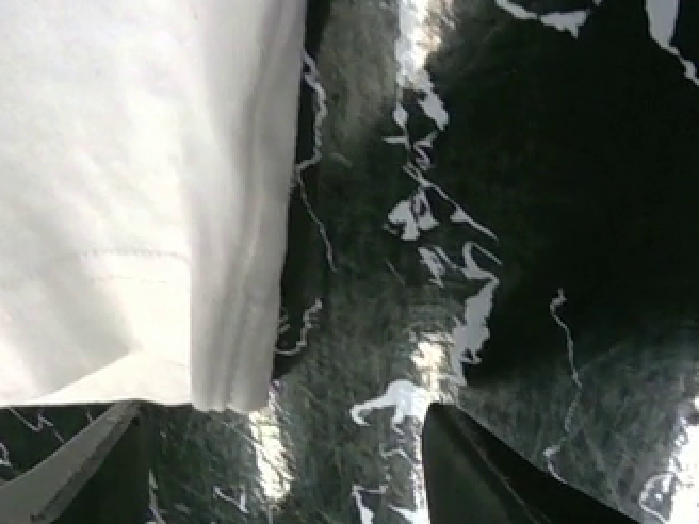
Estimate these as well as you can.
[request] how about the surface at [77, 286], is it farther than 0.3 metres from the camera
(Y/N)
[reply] N
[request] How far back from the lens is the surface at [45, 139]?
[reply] Depth: 0.160 metres.
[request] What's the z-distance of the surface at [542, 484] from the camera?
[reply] Approximately 0.106 metres.
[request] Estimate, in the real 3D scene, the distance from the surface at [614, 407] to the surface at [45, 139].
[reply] ~0.115 metres
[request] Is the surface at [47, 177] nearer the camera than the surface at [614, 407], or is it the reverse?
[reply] It's the surface at [614, 407].
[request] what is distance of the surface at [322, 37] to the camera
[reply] Close to 0.129 metres.
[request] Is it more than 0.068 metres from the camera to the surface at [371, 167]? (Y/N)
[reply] Y
